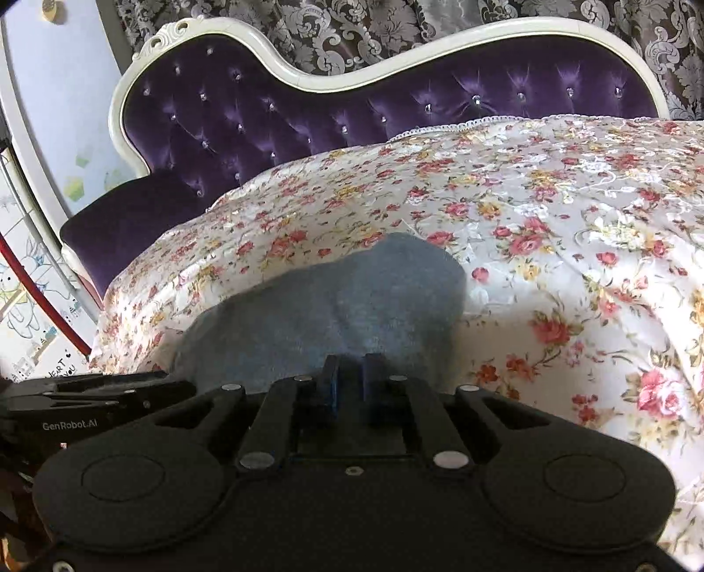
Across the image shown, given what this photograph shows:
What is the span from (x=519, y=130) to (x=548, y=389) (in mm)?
420

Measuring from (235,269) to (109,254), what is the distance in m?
0.46

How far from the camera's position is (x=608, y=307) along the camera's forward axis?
14.0 centimetres

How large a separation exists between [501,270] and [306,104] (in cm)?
63.1

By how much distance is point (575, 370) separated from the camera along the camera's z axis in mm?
128

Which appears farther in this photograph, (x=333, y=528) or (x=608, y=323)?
(x=608, y=323)

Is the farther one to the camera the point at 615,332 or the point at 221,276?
the point at 221,276

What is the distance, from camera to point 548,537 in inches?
1.27

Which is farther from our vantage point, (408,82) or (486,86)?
(408,82)

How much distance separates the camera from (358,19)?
53.4 cm

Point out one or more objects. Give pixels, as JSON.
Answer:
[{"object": "red pole", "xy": [45, 304]}, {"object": "garment", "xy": [335, 308]}]

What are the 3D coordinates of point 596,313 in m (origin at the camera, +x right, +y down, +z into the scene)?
(0.129, 0.013, 0.142)

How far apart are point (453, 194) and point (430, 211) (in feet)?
0.13

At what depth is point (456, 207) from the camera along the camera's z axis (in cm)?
28.5

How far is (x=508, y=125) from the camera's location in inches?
16.28

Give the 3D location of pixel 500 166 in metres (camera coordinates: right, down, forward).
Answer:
(0.162, -0.137, 0.323)

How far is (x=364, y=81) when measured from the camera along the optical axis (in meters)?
0.58

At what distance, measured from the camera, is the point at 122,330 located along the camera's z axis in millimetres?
432
